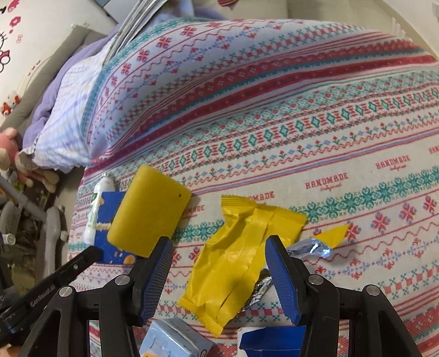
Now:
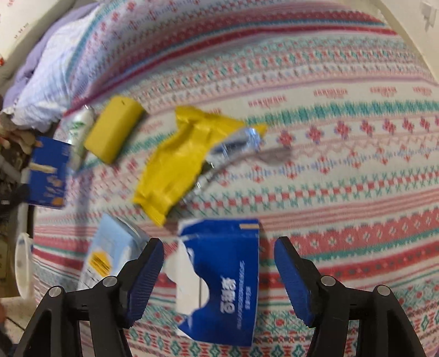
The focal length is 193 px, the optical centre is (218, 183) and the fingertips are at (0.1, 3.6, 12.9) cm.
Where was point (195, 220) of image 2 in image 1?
[255, 327]
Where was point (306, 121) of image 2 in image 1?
[371, 204]
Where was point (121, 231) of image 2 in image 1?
[176, 344]
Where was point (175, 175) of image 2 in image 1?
[230, 284]
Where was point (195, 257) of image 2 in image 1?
out of view
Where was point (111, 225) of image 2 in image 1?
[164, 335]
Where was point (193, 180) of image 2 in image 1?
[251, 290]
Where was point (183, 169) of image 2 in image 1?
[238, 275]
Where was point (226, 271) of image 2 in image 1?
out of view
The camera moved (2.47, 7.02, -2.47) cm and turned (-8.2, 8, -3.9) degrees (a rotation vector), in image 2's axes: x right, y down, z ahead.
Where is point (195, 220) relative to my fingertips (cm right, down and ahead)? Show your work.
In image 1: (255, 327)
Lens distortion: too large to triangulate
Estimated depth: about 17.0 cm
Right of the camera: about -2.1 cm
Down from the camera: about 3.4 cm
Offset = (right, down, depth) - fingertips = (-2.1, 3.4, 17.0) - (0.1, 3.6, 12.9) = (-2.2, -0.2, 4.1) cm
Between the fingers? no
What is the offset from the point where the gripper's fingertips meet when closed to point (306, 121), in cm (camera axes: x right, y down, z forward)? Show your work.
In image 1: (371, 204)
Lens distortion: too large to triangulate
Estimated depth: about 17.2 cm
Right of the camera: about 8.9 cm
Down from the camera: about -6.2 cm
Offset = (right, down, depth) - fingertips = (8.9, -6.2, 17.2) - (0.1, 3.6, 12.9) = (8.8, -9.8, 4.3) cm
Between the fingers? no
